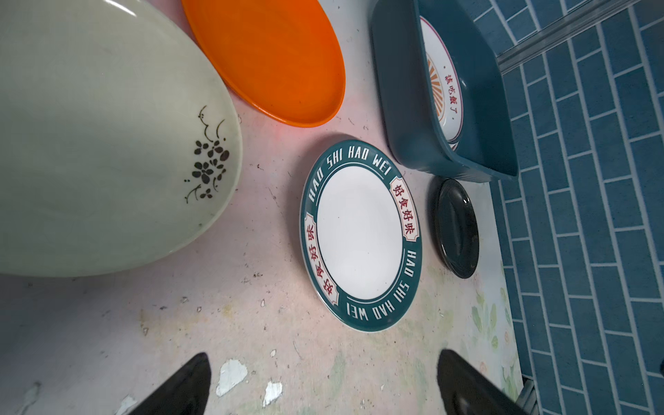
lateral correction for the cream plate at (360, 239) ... right
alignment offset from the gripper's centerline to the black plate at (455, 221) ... 0.23 meters to the right, 0.08 meters down
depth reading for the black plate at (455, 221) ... 0.39 meters
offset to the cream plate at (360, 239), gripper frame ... 0.04 meters to the right, 0.04 meters down, 0.15 meters forward
